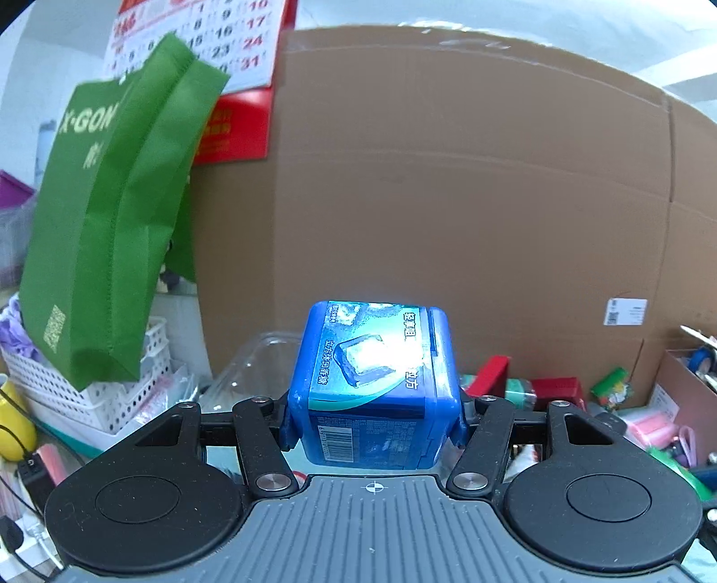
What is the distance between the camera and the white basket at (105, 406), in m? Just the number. 0.303
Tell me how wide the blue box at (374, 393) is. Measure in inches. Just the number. 2.1
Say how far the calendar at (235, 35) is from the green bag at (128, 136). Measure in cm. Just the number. 21.7
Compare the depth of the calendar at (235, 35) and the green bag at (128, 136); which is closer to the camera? green bag
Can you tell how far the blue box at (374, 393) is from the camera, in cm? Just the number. 9.8
